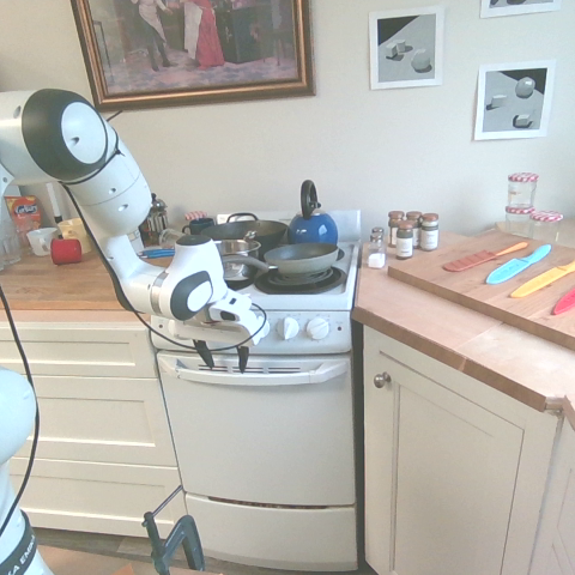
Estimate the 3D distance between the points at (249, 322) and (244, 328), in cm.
1.6
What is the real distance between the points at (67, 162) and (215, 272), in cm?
44.0
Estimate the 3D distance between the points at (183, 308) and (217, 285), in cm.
11.7
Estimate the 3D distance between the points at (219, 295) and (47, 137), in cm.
50.8
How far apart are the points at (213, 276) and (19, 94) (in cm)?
47.6
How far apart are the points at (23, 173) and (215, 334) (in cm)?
56.3
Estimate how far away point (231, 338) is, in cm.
102.1
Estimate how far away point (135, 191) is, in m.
0.698
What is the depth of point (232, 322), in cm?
98.0
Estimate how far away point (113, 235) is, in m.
0.742
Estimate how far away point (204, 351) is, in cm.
108.9
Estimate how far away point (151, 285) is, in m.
0.869
